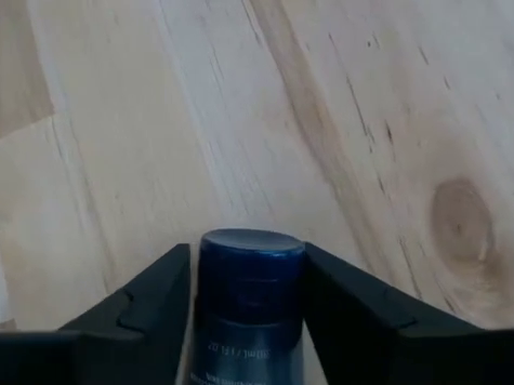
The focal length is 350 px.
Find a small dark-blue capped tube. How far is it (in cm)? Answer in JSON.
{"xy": [248, 292], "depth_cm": 8.7}
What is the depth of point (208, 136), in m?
0.12
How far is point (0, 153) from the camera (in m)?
0.14
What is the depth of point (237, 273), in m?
0.09
